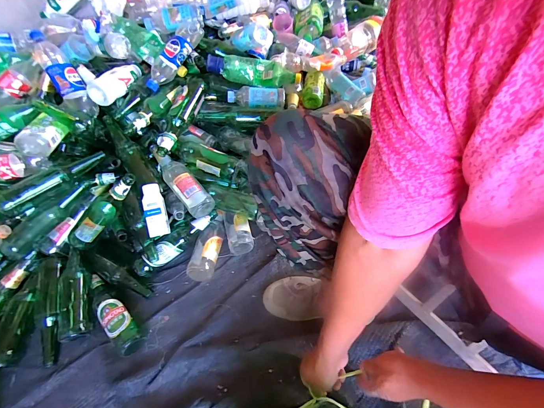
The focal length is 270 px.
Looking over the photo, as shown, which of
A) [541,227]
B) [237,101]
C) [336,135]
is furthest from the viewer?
[237,101]

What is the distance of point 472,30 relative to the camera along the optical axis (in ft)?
0.487

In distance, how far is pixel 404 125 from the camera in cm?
21.2

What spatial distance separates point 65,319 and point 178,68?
71.5 cm

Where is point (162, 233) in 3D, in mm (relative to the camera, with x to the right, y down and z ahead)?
(-286, 78, 713)

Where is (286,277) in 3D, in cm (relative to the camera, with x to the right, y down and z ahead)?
(3.9, 19.4, 72.3)

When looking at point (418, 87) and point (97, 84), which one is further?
point (97, 84)

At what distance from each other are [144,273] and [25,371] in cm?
33.4

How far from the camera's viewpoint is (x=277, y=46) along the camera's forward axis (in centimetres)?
90.6

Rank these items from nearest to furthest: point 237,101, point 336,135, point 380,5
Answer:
point 336,135 < point 237,101 < point 380,5

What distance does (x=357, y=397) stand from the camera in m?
0.597

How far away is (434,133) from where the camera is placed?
0.669ft

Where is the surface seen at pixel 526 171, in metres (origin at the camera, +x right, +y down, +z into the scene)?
(0.158, -0.020, 0.170)

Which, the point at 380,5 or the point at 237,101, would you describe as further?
the point at 380,5

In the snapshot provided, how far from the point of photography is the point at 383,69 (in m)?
0.212

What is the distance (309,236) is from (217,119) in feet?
1.812

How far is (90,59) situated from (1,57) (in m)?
0.216

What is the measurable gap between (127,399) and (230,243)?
0.411m

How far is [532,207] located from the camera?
7.21 inches

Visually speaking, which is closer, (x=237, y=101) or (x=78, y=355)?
(x=78, y=355)

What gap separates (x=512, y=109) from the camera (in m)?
0.153

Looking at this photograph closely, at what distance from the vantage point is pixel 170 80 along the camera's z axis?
792 millimetres

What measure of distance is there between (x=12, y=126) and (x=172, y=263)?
0.524 metres
